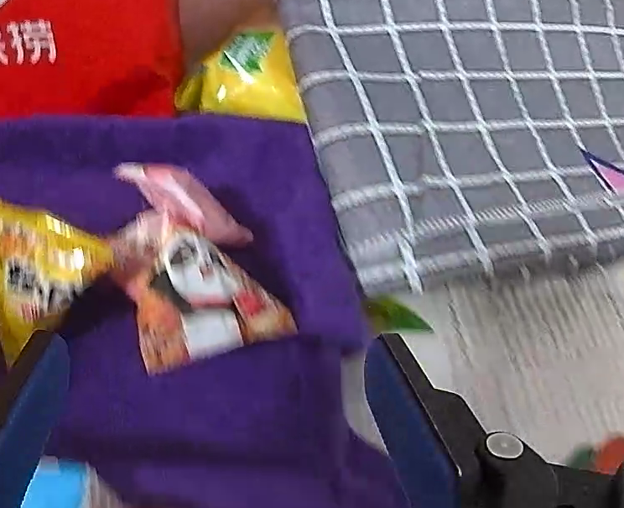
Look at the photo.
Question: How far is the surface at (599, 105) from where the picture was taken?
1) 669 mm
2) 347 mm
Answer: 2

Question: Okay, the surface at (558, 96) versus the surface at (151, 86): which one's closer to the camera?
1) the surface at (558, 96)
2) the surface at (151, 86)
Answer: 2

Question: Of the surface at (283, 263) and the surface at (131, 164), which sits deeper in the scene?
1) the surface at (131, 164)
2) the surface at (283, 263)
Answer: 1

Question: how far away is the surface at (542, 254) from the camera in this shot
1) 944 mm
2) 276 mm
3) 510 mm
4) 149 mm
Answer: 2

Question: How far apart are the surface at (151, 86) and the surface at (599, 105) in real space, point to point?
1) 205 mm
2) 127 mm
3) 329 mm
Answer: 3

